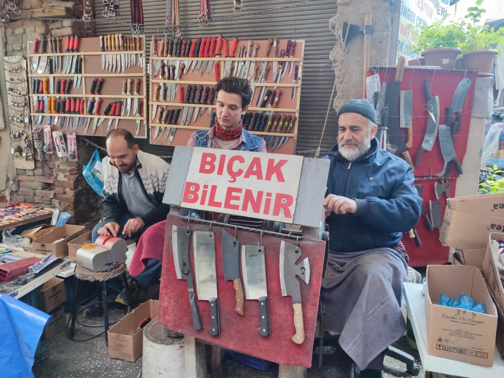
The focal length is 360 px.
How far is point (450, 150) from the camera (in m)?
2.202
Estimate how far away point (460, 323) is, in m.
1.117
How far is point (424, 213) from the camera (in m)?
2.258
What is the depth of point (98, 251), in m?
2.028
